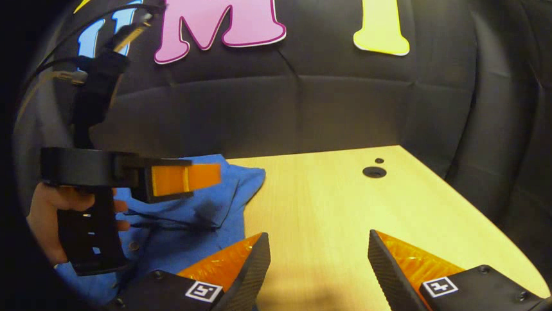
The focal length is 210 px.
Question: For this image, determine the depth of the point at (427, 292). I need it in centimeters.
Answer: 4.8cm

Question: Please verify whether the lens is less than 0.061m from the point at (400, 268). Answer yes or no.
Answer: No

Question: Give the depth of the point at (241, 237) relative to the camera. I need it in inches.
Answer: 10.2in

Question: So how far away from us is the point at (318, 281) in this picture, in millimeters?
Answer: 183mm

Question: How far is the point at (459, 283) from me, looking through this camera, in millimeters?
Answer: 43mm

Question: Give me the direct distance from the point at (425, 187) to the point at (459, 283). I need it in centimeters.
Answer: 31.5cm

